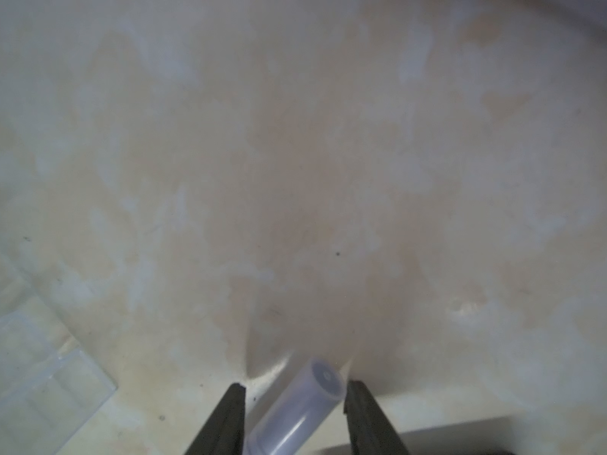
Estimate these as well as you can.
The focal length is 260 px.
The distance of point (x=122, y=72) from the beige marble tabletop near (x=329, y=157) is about 6.8 cm.
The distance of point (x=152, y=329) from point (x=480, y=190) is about 12.2 cm.
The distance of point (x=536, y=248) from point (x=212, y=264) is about 10.2 cm.
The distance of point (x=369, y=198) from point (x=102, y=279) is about 10.2 cm.
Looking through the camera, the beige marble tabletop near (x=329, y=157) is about 7.9 cm away.
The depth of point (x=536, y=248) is 7.8 cm.
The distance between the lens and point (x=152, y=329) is 9.6 cm.
